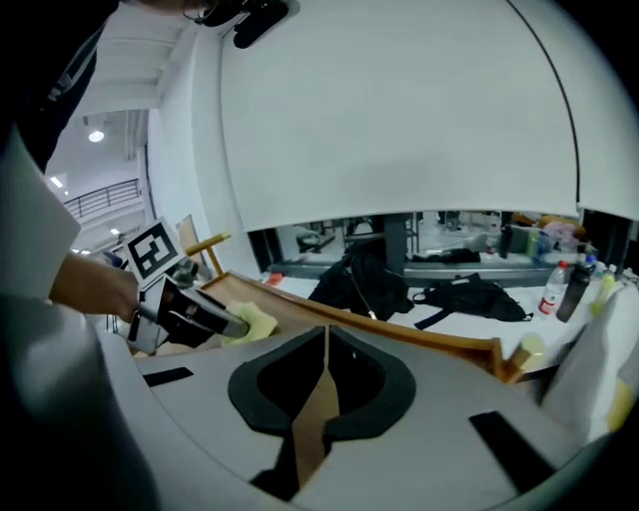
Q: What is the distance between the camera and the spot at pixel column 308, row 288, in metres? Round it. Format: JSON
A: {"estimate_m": 0.83}
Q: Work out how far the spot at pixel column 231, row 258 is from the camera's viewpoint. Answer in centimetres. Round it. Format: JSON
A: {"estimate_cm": 88}
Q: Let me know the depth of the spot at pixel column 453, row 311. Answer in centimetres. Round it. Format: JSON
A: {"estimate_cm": 44}
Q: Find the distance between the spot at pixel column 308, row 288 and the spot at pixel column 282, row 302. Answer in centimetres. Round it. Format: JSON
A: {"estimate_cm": 58}
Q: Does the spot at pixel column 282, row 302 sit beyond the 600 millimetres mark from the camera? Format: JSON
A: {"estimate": false}
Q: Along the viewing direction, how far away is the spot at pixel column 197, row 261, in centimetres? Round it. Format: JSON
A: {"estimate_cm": 91}
